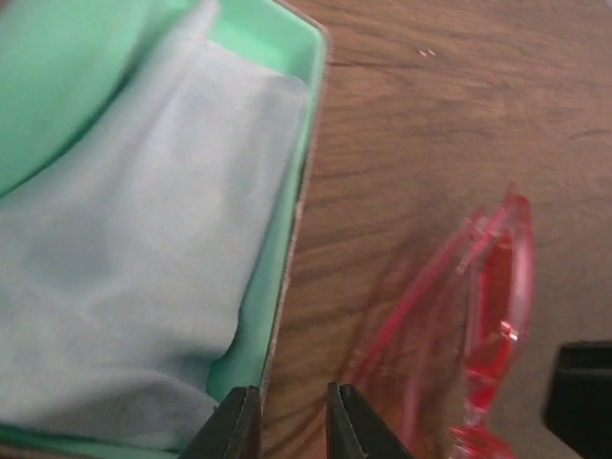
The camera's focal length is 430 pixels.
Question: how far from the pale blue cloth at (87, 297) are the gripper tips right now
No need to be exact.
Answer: Distance is 0.05 m.

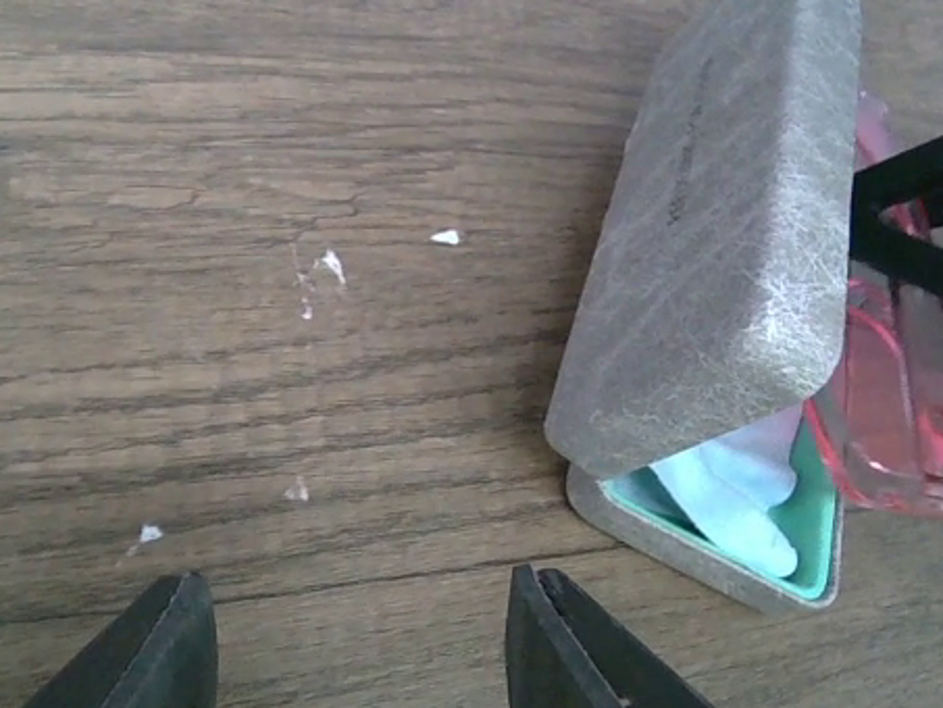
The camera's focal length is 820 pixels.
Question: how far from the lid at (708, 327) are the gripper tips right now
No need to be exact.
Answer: Distance is 0.09 m.

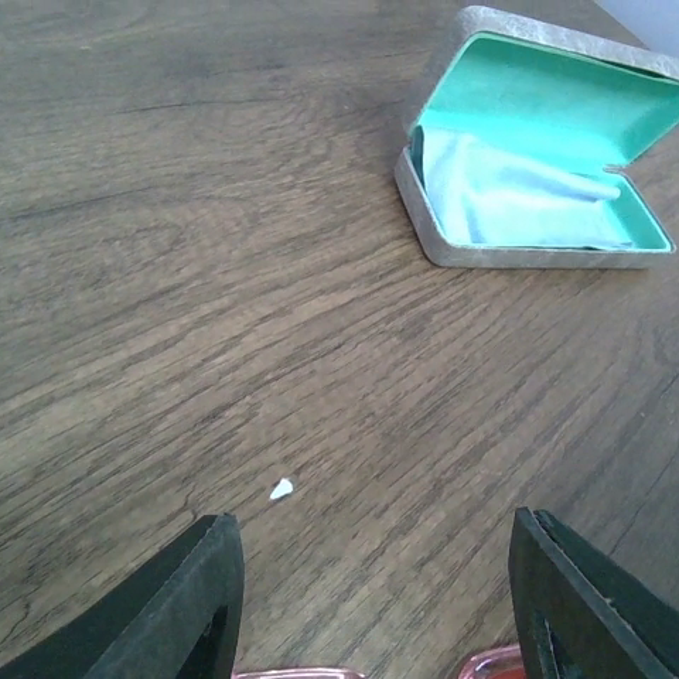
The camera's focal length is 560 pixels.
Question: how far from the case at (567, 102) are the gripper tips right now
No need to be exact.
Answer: Distance is 0.26 m.

